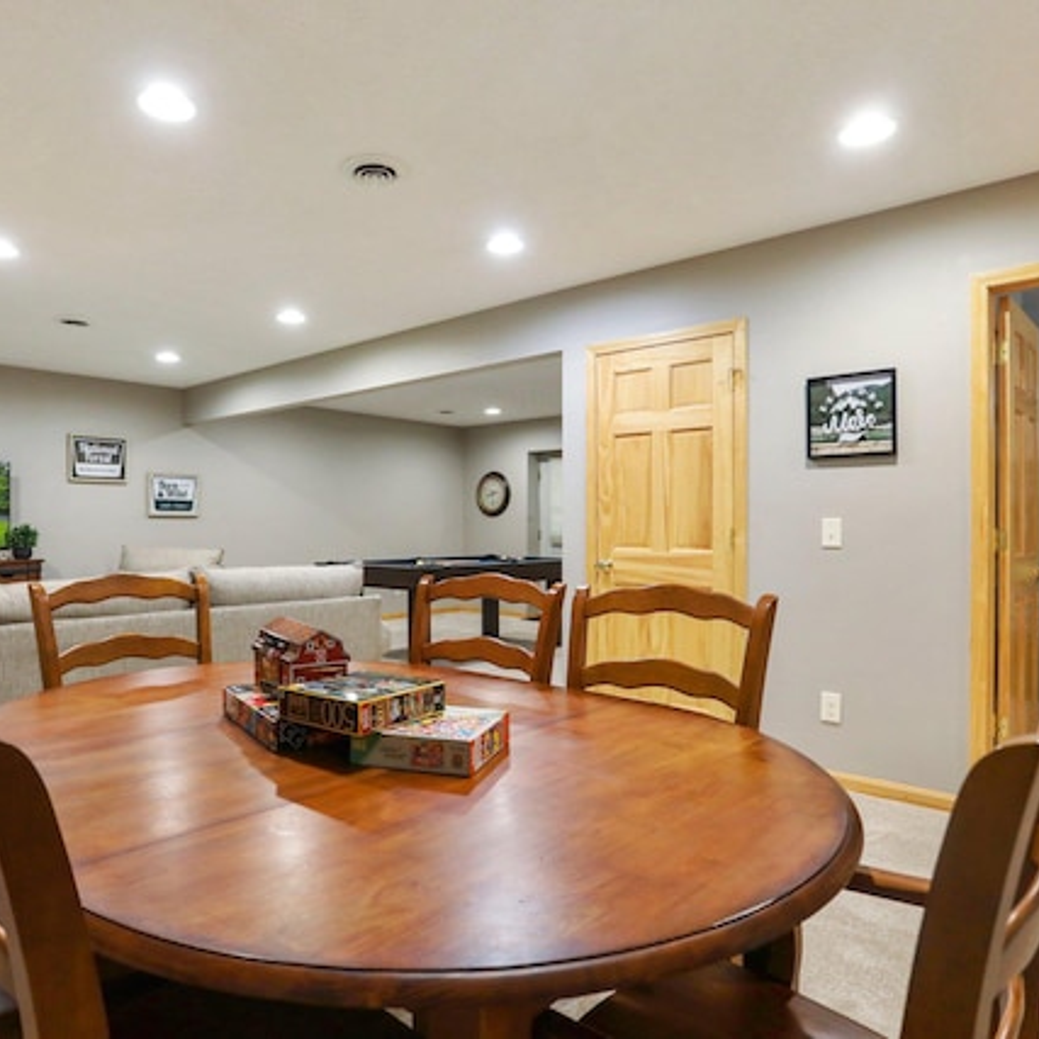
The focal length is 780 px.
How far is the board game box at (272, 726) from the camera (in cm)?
124.3
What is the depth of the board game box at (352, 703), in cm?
121.0
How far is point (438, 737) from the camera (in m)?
1.141
